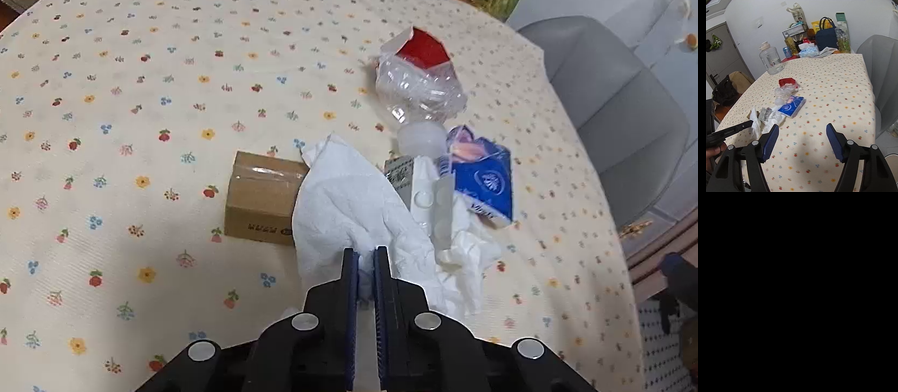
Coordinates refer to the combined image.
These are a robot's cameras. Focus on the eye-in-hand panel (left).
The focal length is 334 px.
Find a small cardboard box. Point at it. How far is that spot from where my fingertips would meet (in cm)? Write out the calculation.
Where the fingertips would meet: pixel (361, 260), depth ≈ 13.1 cm
Small cardboard box: pixel (260, 200), depth ≈ 13.3 cm
Ahead = object depth - fingertip depth = 13.3 - 13.1 = 0.2 cm
Right of the fingertips ≈ -4.2 cm
Down from the fingertips ≈ -2.3 cm
Total distance = sqrt(ahead^2 + right^2 + down^2) = sqrt(0.2^2 + (-4.2)^2 + (-2.3)^2) = 4.8 cm
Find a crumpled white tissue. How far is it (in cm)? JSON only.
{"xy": [346, 211], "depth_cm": 12.7}
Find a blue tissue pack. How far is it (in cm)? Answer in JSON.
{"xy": [484, 182], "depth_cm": 20.5}
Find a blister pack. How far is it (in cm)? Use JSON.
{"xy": [431, 206], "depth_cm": 18.1}
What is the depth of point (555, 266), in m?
0.22
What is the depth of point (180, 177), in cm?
15.1
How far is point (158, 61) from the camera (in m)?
0.19
